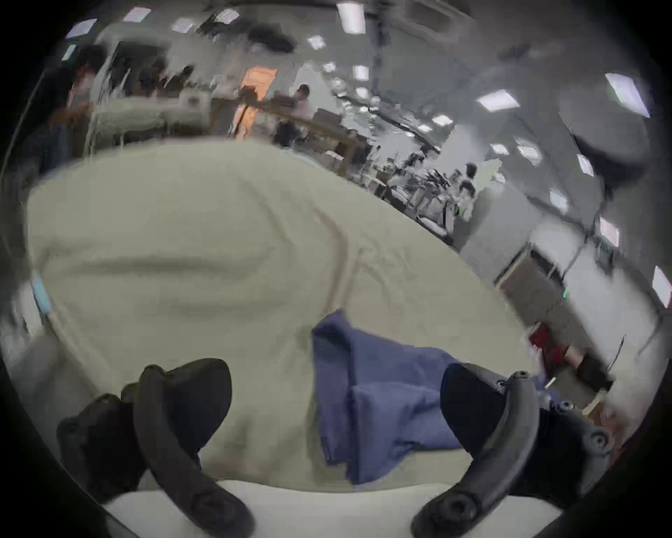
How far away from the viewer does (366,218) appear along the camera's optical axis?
2.012 ft

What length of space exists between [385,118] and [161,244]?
8463mm

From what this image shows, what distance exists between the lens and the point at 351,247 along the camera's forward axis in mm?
393

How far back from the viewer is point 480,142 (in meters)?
3.986

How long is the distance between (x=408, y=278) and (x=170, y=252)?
16.69 inches

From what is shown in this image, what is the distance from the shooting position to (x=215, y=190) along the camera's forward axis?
1.033 feet

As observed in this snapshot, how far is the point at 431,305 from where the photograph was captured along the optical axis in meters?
0.380

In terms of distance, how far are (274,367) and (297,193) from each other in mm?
449

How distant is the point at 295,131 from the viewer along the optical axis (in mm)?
2111

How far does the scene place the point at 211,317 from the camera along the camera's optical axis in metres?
0.148

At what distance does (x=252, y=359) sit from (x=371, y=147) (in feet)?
26.093

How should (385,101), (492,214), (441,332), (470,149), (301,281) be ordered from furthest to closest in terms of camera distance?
(385,101), (470,149), (492,214), (441,332), (301,281)

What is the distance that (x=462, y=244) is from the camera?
3004mm

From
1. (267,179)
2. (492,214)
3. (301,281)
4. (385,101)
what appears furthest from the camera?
(385,101)

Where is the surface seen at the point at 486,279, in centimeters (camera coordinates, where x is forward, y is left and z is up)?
(103.9, -95.3, -6.2)

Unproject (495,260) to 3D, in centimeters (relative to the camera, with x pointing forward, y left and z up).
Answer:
(280.3, -280.9, 16.8)

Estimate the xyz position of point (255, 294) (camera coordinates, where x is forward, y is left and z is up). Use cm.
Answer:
(19.3, 8.3, -2.5)

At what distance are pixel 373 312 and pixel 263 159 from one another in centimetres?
69.1

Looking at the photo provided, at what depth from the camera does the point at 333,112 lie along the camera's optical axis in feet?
5.472

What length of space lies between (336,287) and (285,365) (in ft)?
0.451

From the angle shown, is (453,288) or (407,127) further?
(407,127)

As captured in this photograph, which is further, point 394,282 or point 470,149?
point 470,149

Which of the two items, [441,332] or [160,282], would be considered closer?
[160,282]
